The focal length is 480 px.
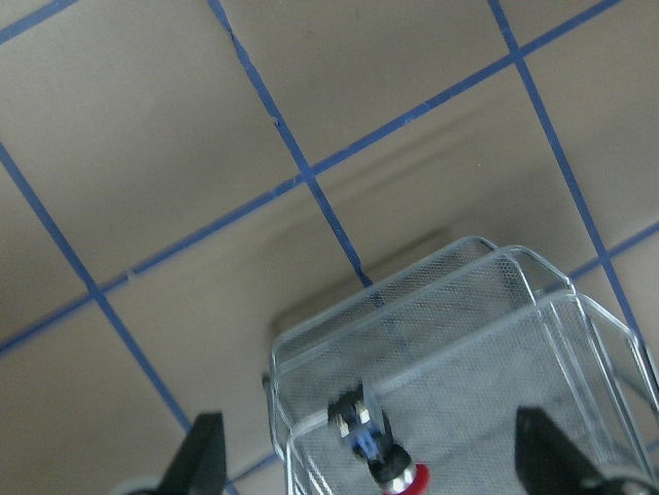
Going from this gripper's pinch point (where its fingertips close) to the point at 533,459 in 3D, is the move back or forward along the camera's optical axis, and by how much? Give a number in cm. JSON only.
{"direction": "back", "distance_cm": 2.8}

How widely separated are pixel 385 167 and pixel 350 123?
0.055 m

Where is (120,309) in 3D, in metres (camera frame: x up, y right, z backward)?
(-0.065, -0.213, -0.471)

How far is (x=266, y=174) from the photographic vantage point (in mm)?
463

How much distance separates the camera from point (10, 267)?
454 millimetres

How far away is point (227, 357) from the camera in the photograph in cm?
48.9

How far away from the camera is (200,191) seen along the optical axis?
0.460 metres

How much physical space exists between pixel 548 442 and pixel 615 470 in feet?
1.687

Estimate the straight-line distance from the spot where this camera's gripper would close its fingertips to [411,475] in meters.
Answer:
0.230

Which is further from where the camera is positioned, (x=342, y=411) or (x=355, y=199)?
(x=355, y=199)

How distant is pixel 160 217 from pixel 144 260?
0.046m

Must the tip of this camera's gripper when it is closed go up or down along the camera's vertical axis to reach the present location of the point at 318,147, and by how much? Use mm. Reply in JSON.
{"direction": "up", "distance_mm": 154}

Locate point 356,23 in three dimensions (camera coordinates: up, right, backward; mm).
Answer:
(208, 20, -448)

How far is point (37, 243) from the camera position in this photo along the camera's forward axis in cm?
45.3

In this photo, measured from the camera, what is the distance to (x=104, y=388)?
482 mm

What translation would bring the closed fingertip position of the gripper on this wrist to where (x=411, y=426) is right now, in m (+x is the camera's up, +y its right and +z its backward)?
(-0.131, 0.069, -0.341)

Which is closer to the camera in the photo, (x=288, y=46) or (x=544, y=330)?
(x=288, y=46)

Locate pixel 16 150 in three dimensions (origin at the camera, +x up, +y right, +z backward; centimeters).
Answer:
(8.7, -29.5, -43.8)

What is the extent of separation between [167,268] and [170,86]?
0.173 meters

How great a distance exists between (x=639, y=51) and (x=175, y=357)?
1.849ft

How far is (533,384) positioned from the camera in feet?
1.660

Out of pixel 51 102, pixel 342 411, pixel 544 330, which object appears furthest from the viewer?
pixel 544 330

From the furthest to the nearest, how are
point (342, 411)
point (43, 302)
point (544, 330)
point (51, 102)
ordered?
point (544, 330), point (43, 302), point (51, 102), point (342, 411)

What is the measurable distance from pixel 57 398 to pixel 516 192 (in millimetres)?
512

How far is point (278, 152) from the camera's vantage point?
461 millimetres

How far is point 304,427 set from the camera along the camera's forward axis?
0.348 m
